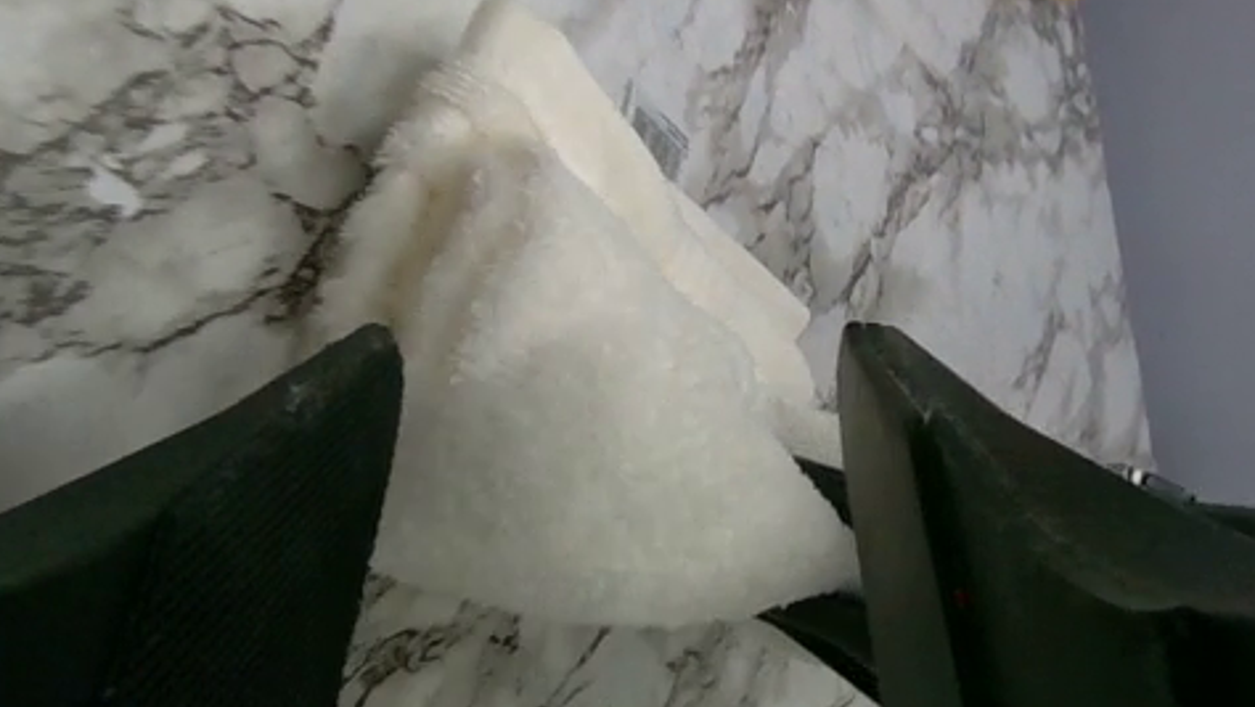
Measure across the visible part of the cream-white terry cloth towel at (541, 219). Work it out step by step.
Real size ≈ 11.2 cm
Opposite edges: (492, 1), (634, 623)
Size in the image = √((634 - 492)² + (623 - 1)²) = 638 px
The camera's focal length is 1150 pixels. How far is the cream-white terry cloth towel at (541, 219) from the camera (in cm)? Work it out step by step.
Depth = focal length × real size / size in the image = 1150 × 11.2 / 638 = 20.2 cm
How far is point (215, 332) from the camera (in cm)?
18.2
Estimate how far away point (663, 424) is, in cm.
19.5
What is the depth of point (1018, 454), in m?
0.098
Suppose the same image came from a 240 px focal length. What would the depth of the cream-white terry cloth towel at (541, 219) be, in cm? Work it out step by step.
Depth = focal length × real size / size in the image = 240 × 11.2 / 638 = 4.2 cm
